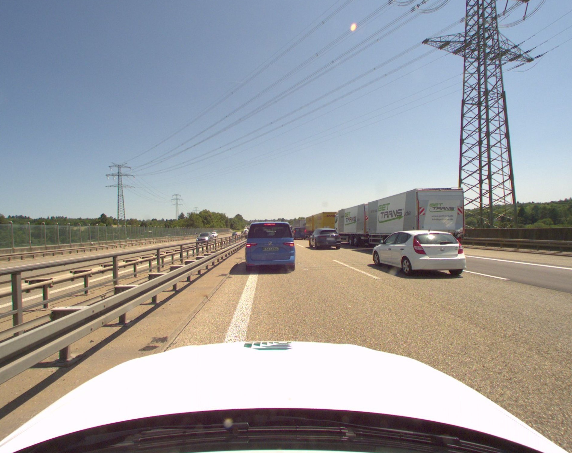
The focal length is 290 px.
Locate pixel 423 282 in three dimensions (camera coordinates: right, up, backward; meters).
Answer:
(3.85, -1.58, -8.60)

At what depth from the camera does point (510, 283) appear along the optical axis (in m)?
8.48

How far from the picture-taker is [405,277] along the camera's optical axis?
31.1 feet

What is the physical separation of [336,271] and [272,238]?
105 inches

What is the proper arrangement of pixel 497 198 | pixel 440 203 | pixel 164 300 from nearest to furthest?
pixel 164 300
pixel 440 203
pixel 497 198

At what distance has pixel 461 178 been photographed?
59004 millimetres

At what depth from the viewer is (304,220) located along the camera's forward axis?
70.1 meters

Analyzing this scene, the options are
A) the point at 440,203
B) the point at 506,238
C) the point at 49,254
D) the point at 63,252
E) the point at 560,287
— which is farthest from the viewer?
the point at 63,252

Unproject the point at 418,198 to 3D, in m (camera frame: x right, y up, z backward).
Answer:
(6.97, 1.44, -16.18)

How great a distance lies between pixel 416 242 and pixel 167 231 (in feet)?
223

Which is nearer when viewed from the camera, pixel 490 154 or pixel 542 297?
pixel 542 297

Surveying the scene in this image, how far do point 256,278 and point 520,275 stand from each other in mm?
8364

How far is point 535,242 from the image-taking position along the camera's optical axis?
1828 centimetres

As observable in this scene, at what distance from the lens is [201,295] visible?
649 cm

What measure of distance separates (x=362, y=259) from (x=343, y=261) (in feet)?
4.56

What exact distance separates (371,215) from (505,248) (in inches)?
337

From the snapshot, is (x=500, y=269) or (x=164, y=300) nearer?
(x=164, y=300)

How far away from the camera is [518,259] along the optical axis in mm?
14918

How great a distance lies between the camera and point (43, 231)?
29208mm

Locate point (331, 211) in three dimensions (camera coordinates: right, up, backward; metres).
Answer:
(6.31, 2.06, -41.97)

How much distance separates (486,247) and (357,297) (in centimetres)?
1990

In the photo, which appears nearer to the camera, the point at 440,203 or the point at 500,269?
the point at 500,269

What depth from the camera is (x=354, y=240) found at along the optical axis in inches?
1083
